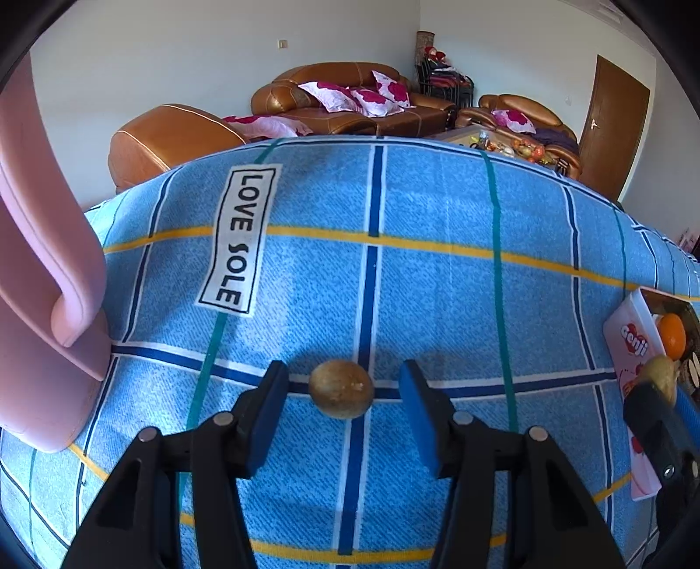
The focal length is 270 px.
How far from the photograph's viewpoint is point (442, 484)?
0.295ft

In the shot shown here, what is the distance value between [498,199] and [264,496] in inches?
8.23

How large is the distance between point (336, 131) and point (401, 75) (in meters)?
2.26

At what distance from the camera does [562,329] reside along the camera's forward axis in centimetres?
13.0

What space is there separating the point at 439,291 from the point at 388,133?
203.7cm

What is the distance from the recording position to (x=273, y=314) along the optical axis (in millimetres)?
135

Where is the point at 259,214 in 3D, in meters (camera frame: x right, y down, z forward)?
(-0.049, -0.050, 0.147)

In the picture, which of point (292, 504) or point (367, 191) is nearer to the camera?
point (292, 504)

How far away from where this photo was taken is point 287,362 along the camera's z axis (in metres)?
0.13

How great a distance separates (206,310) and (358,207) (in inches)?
4.06

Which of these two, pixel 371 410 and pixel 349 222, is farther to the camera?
pixel 349 222

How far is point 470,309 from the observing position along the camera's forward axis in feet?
0.45

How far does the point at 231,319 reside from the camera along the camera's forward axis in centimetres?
13.4

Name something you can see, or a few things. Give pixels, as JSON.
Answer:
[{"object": "pink kettle", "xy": [39, 315]}]

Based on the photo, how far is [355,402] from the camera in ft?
0.33

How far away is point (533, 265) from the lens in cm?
14.2

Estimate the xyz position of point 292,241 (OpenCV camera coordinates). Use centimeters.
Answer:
(-2.7, -3.1, 14.2)

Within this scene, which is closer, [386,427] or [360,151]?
[386,427]
